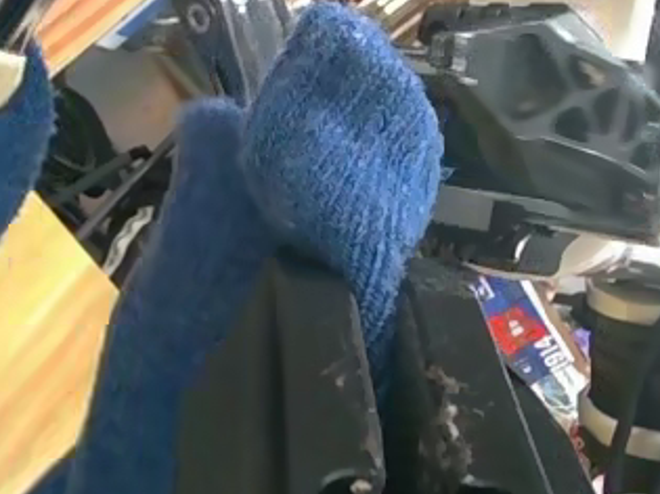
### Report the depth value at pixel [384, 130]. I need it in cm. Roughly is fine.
approximately 9 cm

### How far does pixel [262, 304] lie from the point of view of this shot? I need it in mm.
approximately 77 mm

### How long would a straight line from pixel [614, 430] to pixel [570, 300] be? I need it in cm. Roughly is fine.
approximately 5 cm

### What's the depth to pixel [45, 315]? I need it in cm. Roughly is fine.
approximately 51 cm

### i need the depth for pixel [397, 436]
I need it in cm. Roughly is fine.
approximately 7 cm

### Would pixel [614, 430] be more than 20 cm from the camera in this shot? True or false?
true

